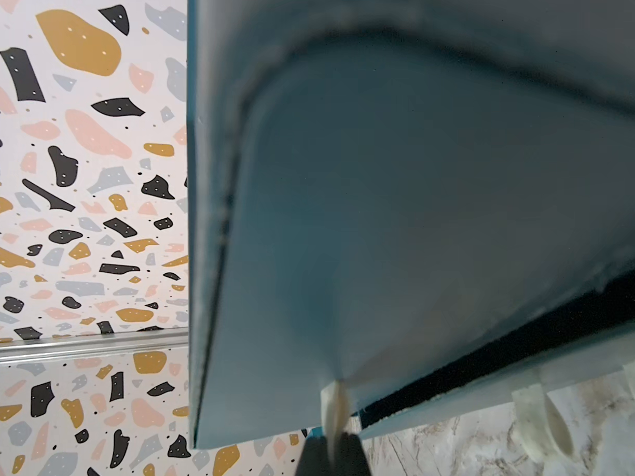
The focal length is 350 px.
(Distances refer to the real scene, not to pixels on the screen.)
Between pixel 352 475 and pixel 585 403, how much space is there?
20.9cm

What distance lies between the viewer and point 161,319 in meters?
0.75

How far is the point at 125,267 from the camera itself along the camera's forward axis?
609mm

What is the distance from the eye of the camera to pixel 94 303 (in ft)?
2.17

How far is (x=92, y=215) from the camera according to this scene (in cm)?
51.7

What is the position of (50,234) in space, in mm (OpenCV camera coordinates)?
(-384, -4, 525)

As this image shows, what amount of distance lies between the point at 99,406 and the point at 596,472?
794 millimetres

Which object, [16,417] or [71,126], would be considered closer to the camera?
[71,126]

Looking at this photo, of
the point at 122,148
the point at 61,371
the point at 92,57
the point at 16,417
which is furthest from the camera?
the point at 61,371

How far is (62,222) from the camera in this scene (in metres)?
0.52

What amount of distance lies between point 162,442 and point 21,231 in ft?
1.43

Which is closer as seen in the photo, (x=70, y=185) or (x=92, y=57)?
(x=92, y=57)

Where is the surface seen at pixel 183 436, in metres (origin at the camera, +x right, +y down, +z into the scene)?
(-0.267, 0.375, 0.700)

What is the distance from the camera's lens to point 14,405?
65.8cm

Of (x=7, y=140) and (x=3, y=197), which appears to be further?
(x=3, y=197)

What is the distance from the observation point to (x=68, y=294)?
24.75 inches

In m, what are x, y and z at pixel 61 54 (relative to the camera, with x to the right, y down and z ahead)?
(-0.252, -0.168, 0.368)

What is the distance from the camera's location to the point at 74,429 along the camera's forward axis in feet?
2.17

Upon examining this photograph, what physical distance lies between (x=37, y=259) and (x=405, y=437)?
22.95 inches

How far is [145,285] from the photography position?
65.4 centimetres

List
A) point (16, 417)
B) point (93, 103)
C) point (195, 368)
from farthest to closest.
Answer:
point (16, 417) > point (93, 103) > point (195, 368)

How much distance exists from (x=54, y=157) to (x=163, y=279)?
0.27 m

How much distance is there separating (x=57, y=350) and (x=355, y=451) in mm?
828
